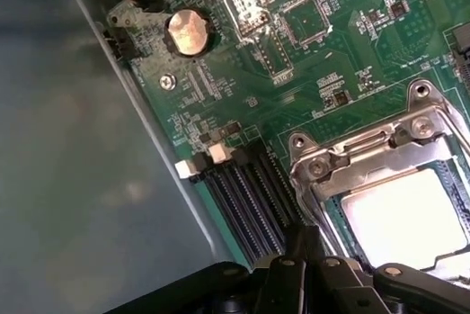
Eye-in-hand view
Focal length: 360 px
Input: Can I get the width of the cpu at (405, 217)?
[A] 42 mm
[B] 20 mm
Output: [A] 42 mm
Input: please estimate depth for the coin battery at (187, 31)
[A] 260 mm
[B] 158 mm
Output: [B] 158 mm
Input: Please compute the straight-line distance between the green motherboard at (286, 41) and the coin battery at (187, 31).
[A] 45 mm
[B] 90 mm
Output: [A] 45 mm
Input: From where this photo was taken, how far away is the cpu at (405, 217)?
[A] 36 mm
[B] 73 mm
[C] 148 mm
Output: [C] 148 mm
